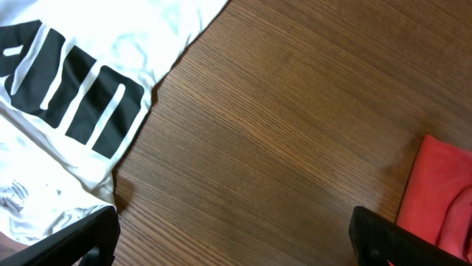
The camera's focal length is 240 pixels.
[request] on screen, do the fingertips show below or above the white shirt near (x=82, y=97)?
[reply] In the image, the fingertips are below the white shirt near (x=82, y=97).
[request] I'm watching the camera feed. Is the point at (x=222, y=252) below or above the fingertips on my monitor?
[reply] In the image, the point at (x=222, y=252) is below the fingertips.
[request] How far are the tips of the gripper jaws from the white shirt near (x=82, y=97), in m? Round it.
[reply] The white shirt near (x=82, y=97) is located 0.21 meters from the end effector's fingertips.
